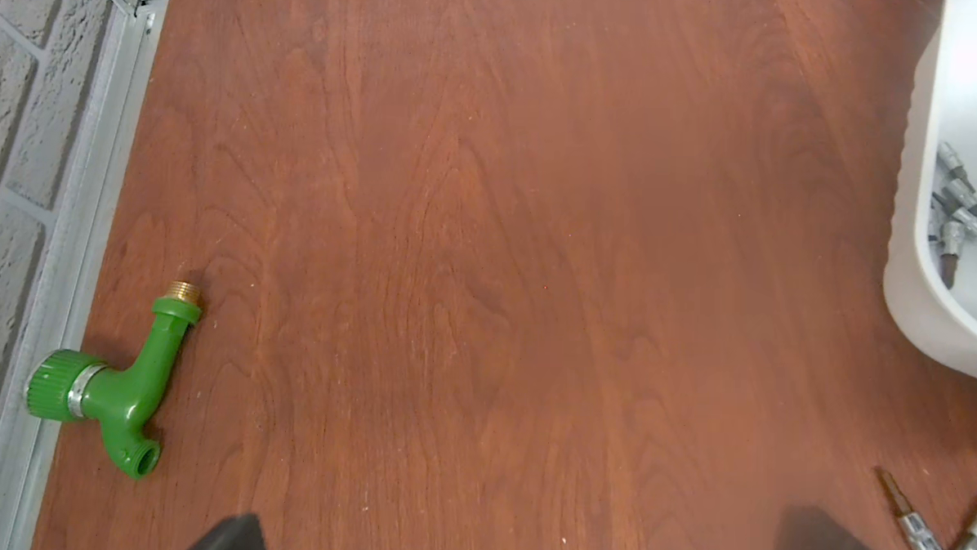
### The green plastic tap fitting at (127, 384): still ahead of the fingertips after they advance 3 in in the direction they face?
Yes.

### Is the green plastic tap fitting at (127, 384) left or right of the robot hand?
My answer: left.

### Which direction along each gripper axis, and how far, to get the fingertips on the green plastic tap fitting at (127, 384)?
It's 9.3 in left, 5.6 in down and 7.3 in forward.

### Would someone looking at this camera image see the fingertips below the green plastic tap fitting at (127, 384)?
Yes.

